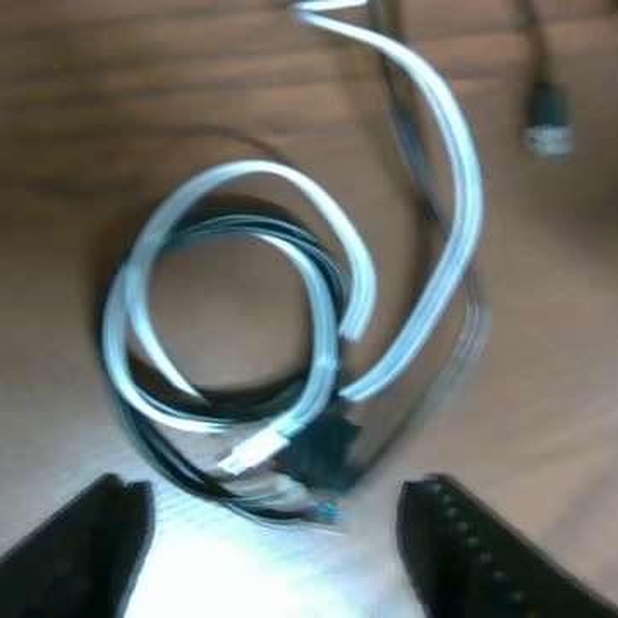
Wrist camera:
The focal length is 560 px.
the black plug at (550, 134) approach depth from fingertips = 21 cm
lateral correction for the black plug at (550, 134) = right
